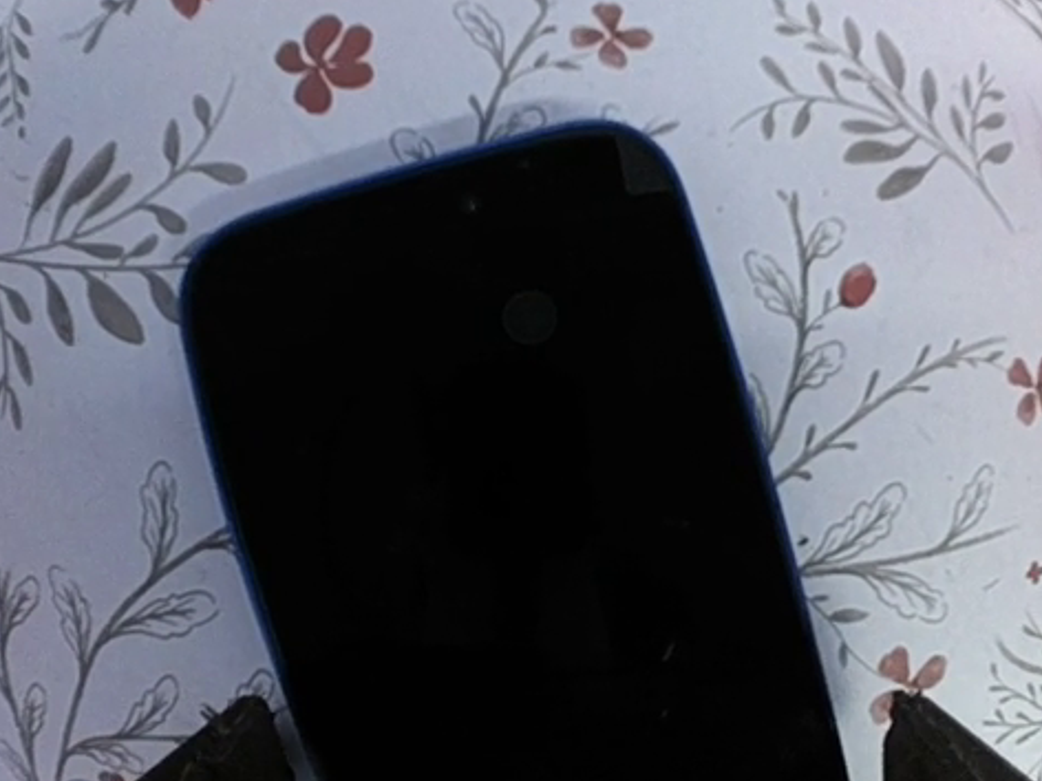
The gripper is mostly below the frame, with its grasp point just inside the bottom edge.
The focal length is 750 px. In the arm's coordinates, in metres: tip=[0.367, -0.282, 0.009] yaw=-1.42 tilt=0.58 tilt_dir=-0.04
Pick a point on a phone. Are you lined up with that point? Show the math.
Phone: pixel (524, 532)
Spot straight below the gripper: (583, 743)
Gap right in the image ≈ -0.008 m
Gap up in the image ≈ 0.031 m
Image right, in the arm's axes = (cos(yaw), sin(yaw)) = (cos(-1.42), sin(-1.42)) = (0.150, -0.989)
Image up, in the arm's axes = (-sin(yaw), cos(yaw)) = (0.989, 0.150)
Move = gap right × image right + gap up × image up = -0.008 × (0.150, -0.989) + 0.031 × (0.989, 0.150) = (0.029, 0.013) m
New position = tip + move = (0.367, -0.282) + (0.029, 0.013) = (0.396, -0.269) m
Distance to move = √(0.029² + 0.013²) = 0.032 m
Lined up (within 0.02 m)? 0.032 ≥ 0.02, so no
